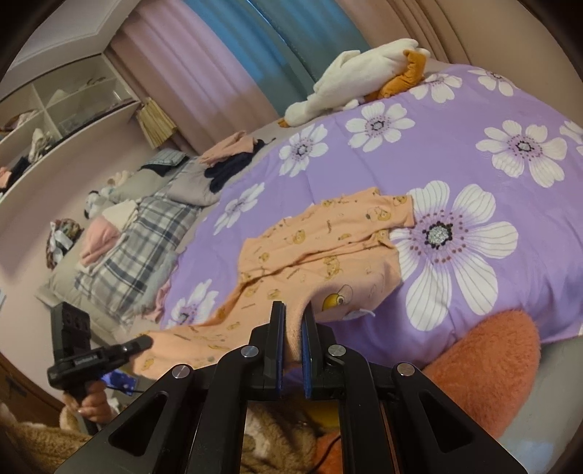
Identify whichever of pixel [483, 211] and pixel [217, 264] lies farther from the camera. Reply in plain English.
It's pixel [217, 264].
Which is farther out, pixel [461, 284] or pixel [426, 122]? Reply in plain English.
Pixel [426, 122] sits farther back.
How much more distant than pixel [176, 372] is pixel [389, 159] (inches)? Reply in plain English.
Estimated 16.2 inches.
